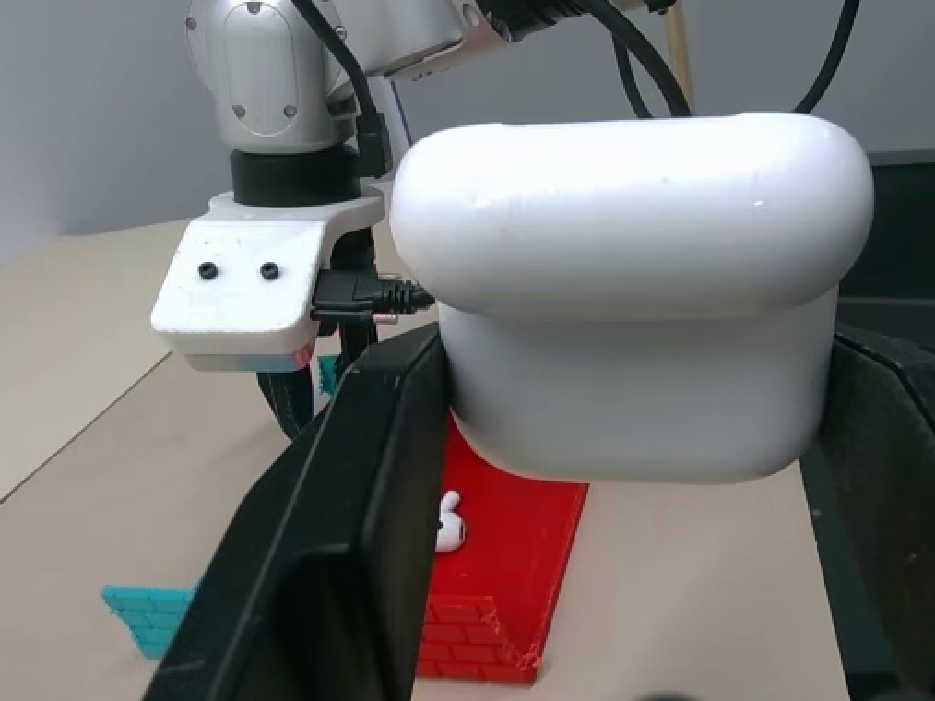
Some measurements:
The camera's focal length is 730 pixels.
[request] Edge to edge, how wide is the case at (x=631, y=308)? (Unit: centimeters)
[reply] Roughly 4.6 cm.
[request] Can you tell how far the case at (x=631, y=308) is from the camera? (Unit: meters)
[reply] Roughly 0.078 m.
